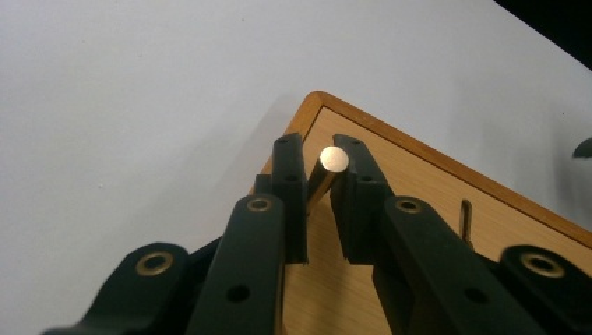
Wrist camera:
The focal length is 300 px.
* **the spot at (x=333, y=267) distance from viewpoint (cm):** 9.7
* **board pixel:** (x=419, y=182)
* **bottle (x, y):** not in this picture
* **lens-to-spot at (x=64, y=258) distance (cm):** 9.9
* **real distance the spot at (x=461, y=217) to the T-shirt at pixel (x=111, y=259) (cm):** not found
